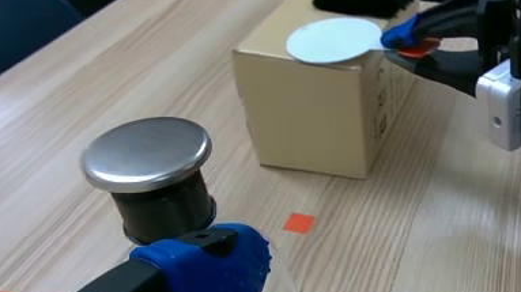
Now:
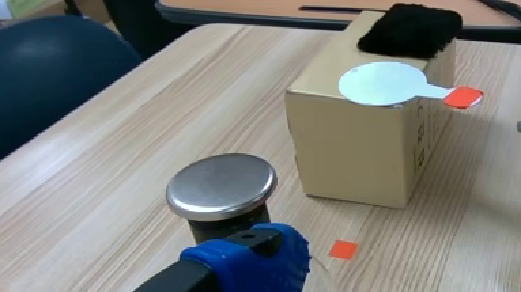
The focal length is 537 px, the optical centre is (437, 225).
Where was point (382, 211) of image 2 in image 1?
[342, 181]
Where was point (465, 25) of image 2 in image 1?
out of view
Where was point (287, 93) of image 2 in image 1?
[235, 53]
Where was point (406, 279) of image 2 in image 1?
[365, 253]
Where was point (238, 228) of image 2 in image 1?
[170, 202]
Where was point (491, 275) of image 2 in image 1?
[455, 248]
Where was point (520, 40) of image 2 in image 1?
hidden
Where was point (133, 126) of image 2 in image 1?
[72, 91]
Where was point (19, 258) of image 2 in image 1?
out of view
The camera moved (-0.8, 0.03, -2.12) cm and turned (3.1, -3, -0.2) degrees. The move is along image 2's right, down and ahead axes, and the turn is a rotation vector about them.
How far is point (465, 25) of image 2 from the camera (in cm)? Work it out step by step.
Match in image 1: out of view, so can't triangulate
Estimated depth ≈ 76.2 cm
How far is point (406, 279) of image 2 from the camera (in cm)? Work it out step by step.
Match in image 1: (365, 253)
Lens distortion: small
Without the rotation = (365, 253) rotated by (-3.1, 3, 0.2) degrees = (393, 282)
Parallax in x = 393 - 406 = -13 px
Pixels from centre = 393 - 437 = -44 px
Depth = (focal length × move right - pixels from centre × move ahead) / parallax = (537 × (-0.8) - (-44) × (-2.12)) / (-13) = (-429.6 - 93.28) / (-13) = -522.88 / (-13) = 40.2 cm
